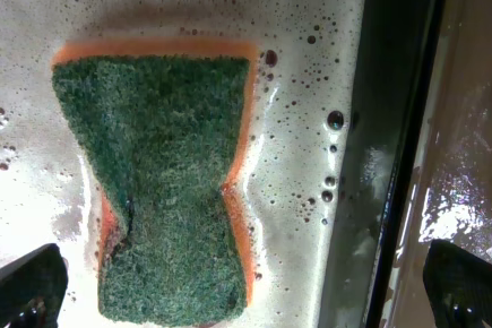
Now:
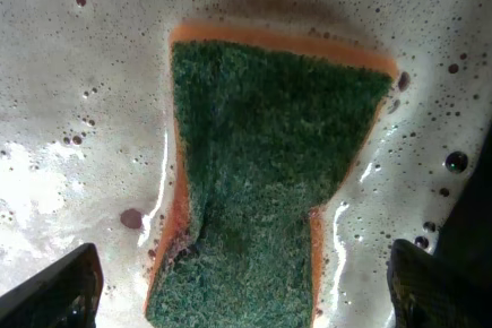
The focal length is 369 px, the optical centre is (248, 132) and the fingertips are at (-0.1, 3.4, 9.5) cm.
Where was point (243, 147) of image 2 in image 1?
[137, 144]
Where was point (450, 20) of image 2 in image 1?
out of view
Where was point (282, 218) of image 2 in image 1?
[186, 199]
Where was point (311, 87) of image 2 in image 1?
[174, 82]
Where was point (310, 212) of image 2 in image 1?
[221, 188]
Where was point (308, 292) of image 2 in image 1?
[234, 258]
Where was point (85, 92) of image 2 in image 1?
out of view
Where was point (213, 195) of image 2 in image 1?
[131, 191]
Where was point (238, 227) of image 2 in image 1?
[153, 215]
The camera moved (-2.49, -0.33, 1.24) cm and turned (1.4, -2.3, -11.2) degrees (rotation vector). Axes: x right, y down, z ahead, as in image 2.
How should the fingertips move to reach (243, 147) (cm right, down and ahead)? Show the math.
Match in image 1: (137, 144)
Lens distortion: small
Without the rotation = (137, 144) rotated by (-1.4, 2.3, 11.2) degrees = (152, 133)
Disparity in x = 152 - 243 = -91 px
Pixels from centre = 152 - 248 = -96 px
Depth = (focal length * move right - pixels from centre * move ahead) / disparity = (369 * (-2.49) - (-96) * 1.24) / (-91) = (-918.81 - (-119.04)) / (-91) = -799.77 / (-91) = 8.8 cm
Right of the camera = (x - centre x) * depth / focal length = (243 - 248) * 8.8 / 369 = -0.1 cm
Down from the camera = (y - centre y) * depth / focal length = (147 - 132) * 8.8 / 369 = 0.4 cm
Offset = (right, down, depth) - fingertips = (-0.1, 0.4, 8.8) - (-0.1, 3.4, 9.5) = (0.0, -3.0, -0.7) cm
Between the fingers? no
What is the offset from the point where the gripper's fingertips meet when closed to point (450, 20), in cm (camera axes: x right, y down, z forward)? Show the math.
Match in image 1: out of view, so can't triangulate
Depth by eye ~ 8.8 cm
Right of the camera = (x - centre x) * depth / focal length = (450 - 248) * 8.8 / 369 = 4.8 cm
Down from the camera = (y - centre y) * depth / focal length = (20 - 132) * 8.8 / 369 = -2.7 cm
Offset = (right, down, depth) - fingertips = (4.8, -2.7, 8.8) - (-0.1, 3.4, 9.5) = (4.9, -6.1, -0.7) cm
Between the fingers? no
